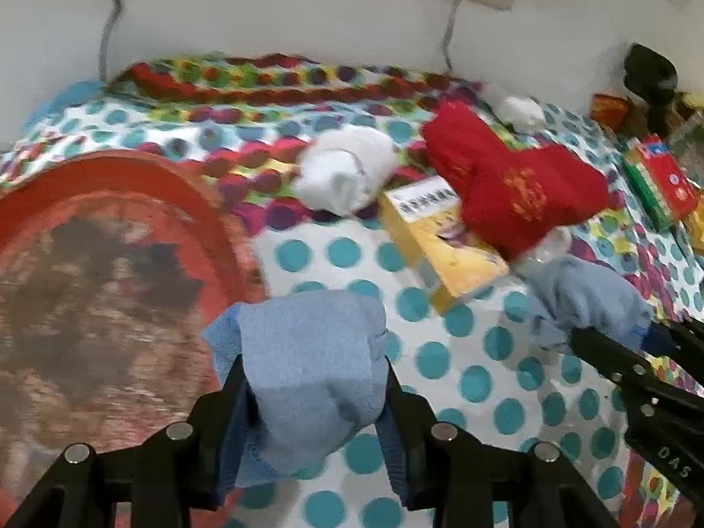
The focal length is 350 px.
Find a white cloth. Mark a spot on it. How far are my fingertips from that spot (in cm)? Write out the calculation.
Where the fingertips would meet: at (309, 360), depth ≈ 13.1 cm
White cloth: at (344, 169), depth ≈ 22.3 cm
Ahead = object depth − fingertip depth = 22.3 − 13.1 = 9.2 cm
Right of the fingertips ≈ 2.2 cm
Down from the fingertips ≈ -10.0 cm
Distance = √(ahead² + right² + down²) = √(9.2² + 2.2² + (-10.0)²) = 13.8 cm
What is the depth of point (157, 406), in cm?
19.0
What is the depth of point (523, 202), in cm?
17.9
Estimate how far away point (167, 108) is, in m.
0.326
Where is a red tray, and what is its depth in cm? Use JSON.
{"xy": [60, 325], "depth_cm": 21.1}
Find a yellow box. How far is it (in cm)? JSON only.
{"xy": [455, 265], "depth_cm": 20.7}
